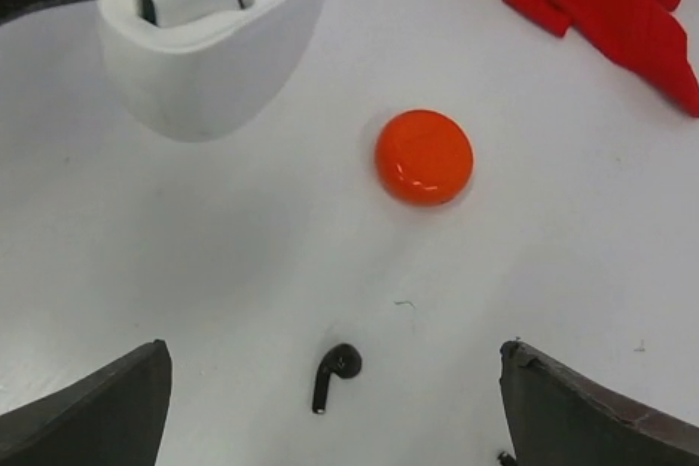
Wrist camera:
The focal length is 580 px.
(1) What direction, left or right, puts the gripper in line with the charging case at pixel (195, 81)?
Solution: Left
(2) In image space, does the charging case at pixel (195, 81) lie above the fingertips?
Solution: Yes
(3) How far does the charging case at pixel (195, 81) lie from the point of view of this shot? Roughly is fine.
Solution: 4 inches
